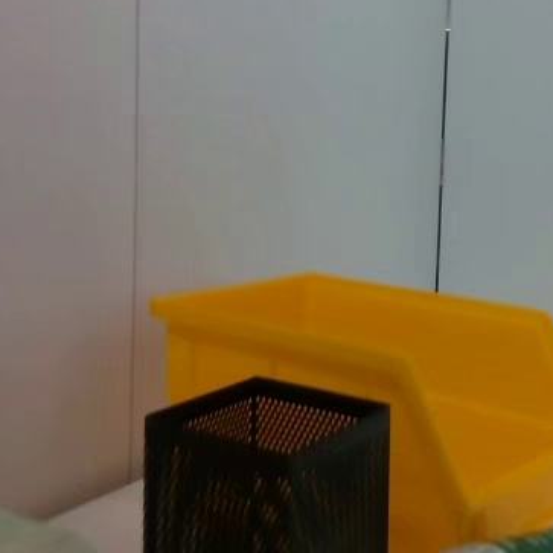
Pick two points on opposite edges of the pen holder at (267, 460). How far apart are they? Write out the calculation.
Real size ≈ 9.5 cm
Edges: (145, 465), (389, 465)
Apparent size = 389 − 145 = 244 px
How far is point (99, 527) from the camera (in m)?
0.51
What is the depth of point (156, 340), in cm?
60.1
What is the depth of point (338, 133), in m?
0.76
